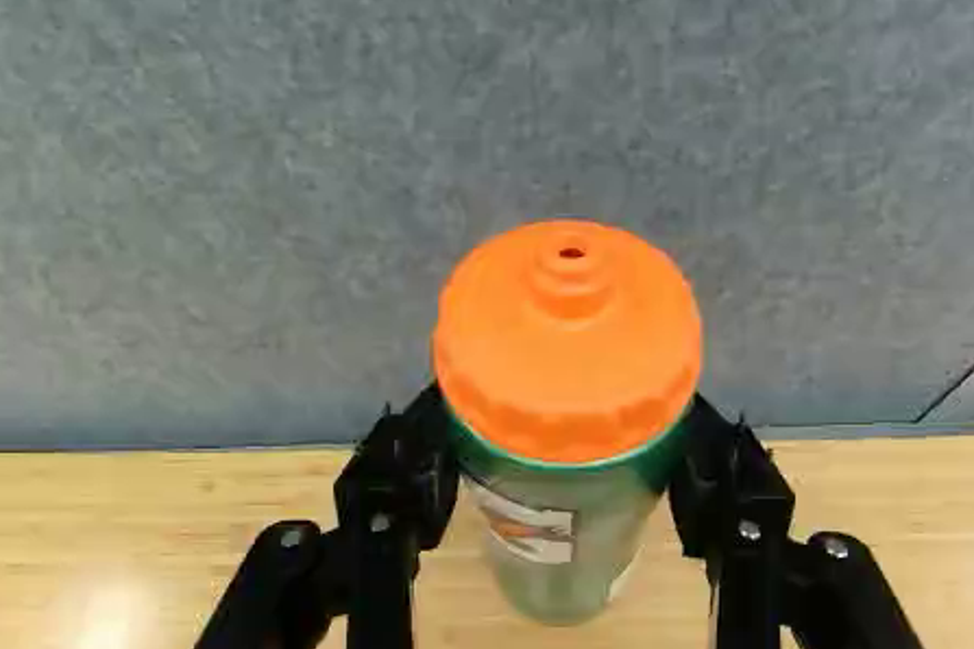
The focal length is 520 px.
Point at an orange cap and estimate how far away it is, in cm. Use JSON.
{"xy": [569, 327], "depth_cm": 11.9}
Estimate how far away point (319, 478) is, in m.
0.340
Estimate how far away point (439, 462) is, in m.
0.144
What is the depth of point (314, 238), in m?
0.247
